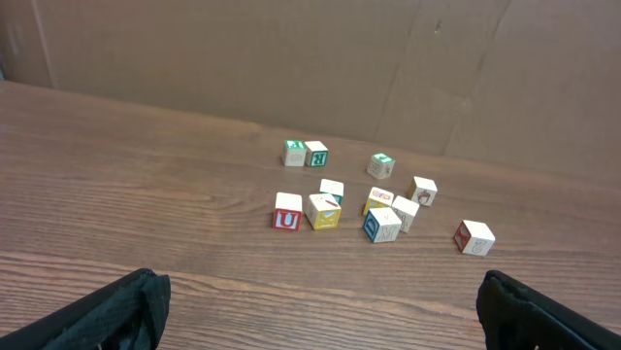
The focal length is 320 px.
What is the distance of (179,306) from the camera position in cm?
25.9

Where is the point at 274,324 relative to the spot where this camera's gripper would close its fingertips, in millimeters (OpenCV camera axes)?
(-30, 89, 165)

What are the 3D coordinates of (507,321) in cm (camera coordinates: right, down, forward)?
(5.0, 3.7, 7.9)

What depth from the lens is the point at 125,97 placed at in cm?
61.3

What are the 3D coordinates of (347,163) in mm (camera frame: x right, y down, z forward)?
(61, -20, 532)

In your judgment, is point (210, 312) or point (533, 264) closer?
point (210, 312)

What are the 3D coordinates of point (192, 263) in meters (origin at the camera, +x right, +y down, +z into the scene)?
(-0.113, 0.083, 0.298)

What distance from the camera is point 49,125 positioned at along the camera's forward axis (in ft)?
1.518

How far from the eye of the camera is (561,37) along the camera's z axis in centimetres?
52.7

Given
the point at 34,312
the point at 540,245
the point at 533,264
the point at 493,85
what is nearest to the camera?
the point at 34,312

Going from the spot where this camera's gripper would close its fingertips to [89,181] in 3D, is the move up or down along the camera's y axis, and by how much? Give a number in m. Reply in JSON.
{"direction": "up", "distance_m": 0.027}

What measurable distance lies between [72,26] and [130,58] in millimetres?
105

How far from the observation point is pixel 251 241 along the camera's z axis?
0.337m

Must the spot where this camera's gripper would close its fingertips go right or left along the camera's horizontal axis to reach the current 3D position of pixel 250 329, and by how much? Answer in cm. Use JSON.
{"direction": "left", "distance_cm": 4.8}

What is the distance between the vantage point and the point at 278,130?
59.6 centimetres

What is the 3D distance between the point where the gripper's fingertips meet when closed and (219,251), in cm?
24.3

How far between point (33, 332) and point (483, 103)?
26.46 inches

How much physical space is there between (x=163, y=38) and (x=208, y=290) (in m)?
0.472

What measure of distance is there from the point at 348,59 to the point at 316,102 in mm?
97

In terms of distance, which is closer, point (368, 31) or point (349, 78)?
point (368, 31)

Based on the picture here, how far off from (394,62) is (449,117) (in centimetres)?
15.6

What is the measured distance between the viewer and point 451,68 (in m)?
0.559

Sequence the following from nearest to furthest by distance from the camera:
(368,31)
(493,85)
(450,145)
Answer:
1. (368,31)
2. (493,85)
3. (450,145)

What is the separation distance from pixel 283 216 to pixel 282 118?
31.1 centimetres

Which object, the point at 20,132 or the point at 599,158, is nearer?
the point at 20,132

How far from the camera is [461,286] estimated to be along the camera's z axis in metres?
0.335

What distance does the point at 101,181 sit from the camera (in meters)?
0.378
